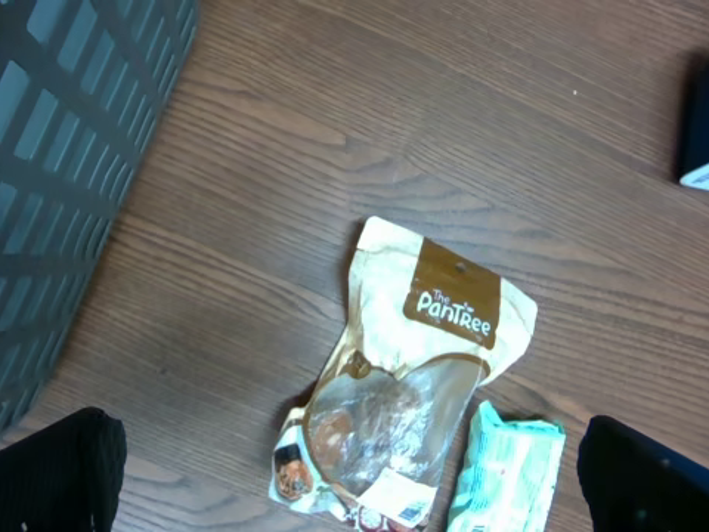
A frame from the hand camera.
From where the picture was taken, the surface at (705, 395) is about 41.4 centimetres away.
The picture puts the surface at (374, 424) at a depth of 33.0 centimetres.
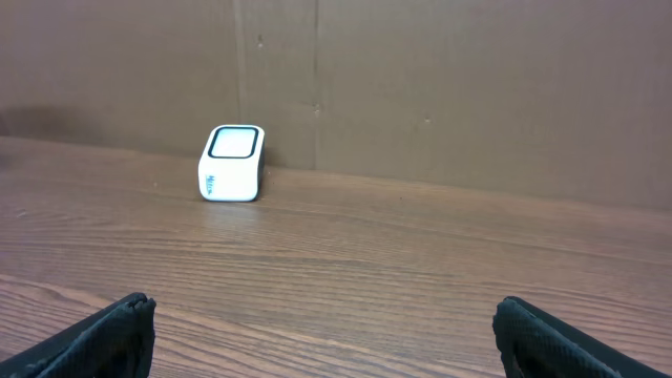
From where the picture was taken, the surface at (33, 284) is about 35.6 centimetres away.
The picture puts the surface at (399, 213) at a depth of 51.7 centimetres.
